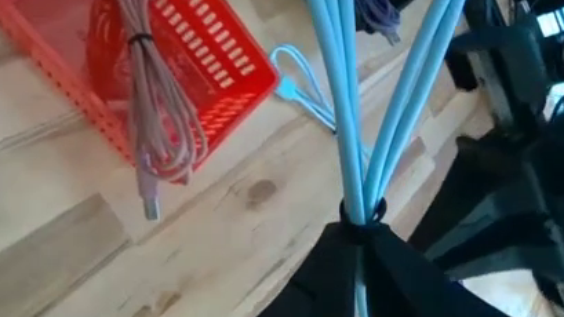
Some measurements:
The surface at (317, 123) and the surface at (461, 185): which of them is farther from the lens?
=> The surface at (317, 123)
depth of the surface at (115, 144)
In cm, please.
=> ~28.2 centimetres
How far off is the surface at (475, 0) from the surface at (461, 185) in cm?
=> ~47.5 centimetres
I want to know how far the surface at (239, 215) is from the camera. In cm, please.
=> ~34.1 centimetres
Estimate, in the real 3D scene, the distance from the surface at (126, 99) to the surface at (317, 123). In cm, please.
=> ~17.0 centimetres
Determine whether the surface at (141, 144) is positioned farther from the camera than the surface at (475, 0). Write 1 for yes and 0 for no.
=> 0
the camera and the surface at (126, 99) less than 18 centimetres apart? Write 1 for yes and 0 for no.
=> 0
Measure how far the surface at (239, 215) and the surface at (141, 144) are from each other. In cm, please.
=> ~11.9 centimetres
